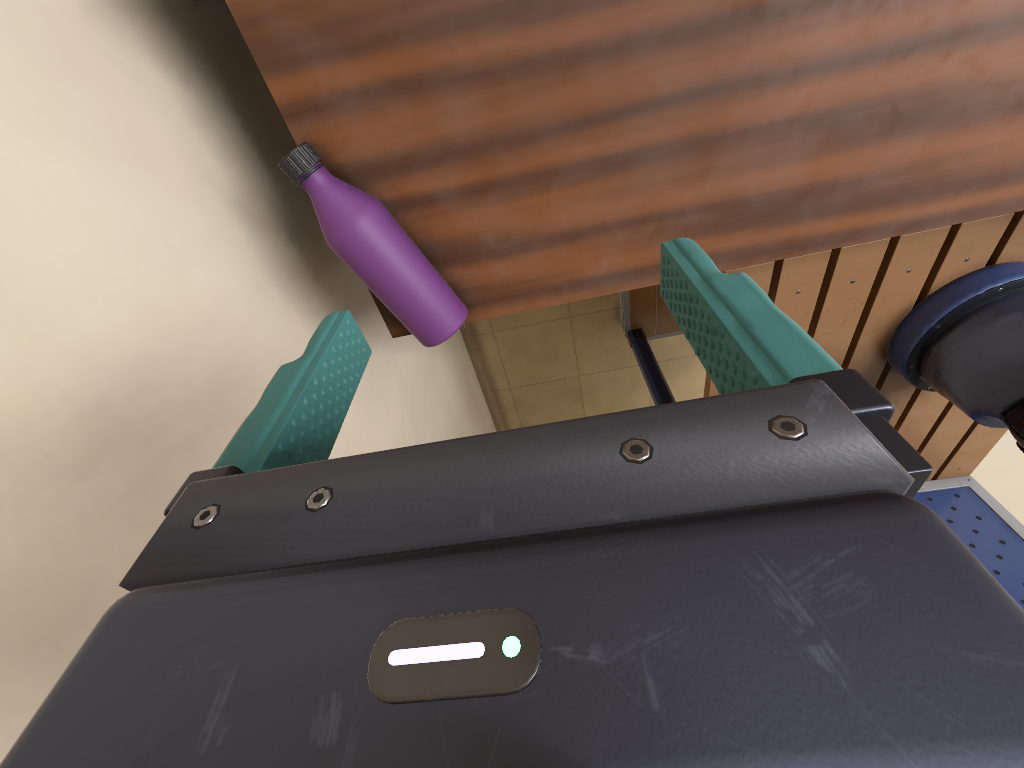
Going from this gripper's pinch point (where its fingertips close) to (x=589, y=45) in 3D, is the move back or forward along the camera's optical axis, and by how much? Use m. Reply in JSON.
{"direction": "forward", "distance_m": 0.185}

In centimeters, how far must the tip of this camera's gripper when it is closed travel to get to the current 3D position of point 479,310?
35.0

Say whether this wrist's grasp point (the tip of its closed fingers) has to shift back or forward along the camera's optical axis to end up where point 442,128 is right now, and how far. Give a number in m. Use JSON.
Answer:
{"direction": "forward", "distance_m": 0.221}

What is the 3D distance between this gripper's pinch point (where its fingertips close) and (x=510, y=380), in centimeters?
161.4

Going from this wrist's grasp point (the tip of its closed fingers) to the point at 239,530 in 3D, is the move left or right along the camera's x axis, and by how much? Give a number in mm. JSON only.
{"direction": "left", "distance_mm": 40}

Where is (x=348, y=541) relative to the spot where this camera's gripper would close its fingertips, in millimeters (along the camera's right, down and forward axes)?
(-20, 53, -91)

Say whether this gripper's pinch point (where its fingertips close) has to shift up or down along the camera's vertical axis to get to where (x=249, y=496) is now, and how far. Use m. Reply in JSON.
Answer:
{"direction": "down", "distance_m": 0.049}

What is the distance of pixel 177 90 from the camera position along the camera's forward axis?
0.423 meters

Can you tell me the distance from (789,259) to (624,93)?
33.5 centimetres

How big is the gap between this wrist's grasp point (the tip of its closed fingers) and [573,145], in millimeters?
306

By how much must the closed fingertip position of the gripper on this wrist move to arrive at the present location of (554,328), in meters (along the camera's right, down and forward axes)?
(0.168, -0.186, 1.446)

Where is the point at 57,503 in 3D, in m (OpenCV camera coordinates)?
(-0.296, 0.078, 0.268)

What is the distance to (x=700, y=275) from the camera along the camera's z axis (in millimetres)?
115

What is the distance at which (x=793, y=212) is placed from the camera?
0.425 m

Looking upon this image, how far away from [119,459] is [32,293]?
0.125m

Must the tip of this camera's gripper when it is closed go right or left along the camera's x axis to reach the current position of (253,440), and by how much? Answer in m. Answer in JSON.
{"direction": "left", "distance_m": 0.061}

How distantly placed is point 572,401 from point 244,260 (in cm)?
151.1

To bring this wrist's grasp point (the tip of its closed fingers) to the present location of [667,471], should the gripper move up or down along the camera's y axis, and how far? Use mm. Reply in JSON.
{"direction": "down", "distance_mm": 42}

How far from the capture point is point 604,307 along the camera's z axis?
154.0cm

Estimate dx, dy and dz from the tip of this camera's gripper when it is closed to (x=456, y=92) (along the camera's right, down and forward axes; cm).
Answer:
(-4.5, -22.1, 20.4)
